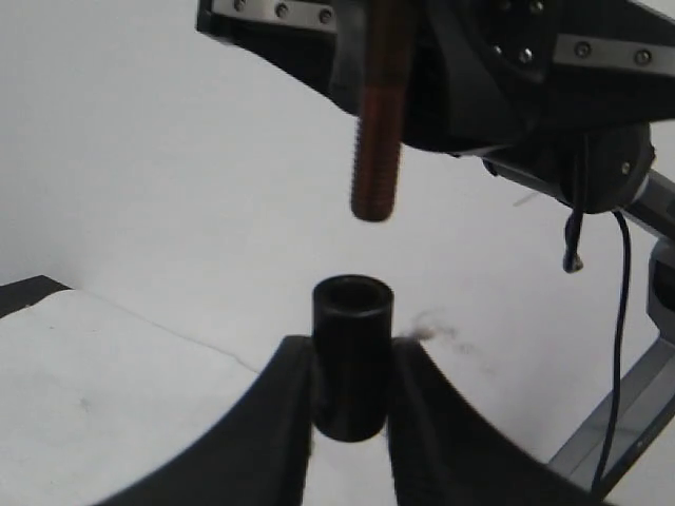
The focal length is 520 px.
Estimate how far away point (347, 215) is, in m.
0.69
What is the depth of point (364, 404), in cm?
11.2
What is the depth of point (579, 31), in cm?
14.6
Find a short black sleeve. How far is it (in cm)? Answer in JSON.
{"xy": [352, 354], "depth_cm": 10.8}
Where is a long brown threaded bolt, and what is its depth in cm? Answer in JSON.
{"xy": [377, 128], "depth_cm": 10.9}
